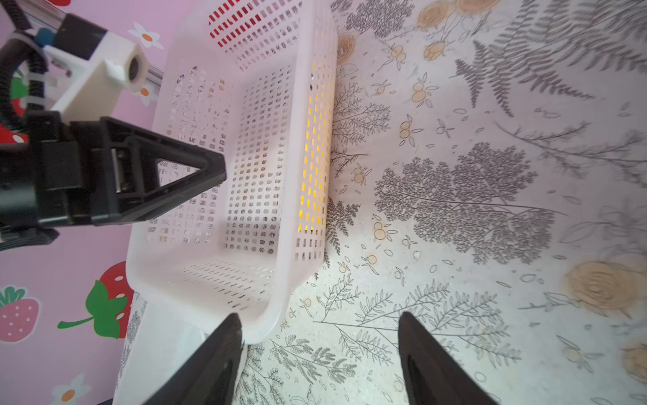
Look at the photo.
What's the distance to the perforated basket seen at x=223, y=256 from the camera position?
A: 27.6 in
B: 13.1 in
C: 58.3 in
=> B: 13.1 in
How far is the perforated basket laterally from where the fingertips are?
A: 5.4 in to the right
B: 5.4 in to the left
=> B: 5.4 in to the left
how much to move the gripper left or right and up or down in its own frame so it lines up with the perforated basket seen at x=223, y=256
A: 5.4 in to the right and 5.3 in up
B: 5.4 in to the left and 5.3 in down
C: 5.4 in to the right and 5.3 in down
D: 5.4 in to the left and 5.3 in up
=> B: 5.4 in to the left and 5.3 in down
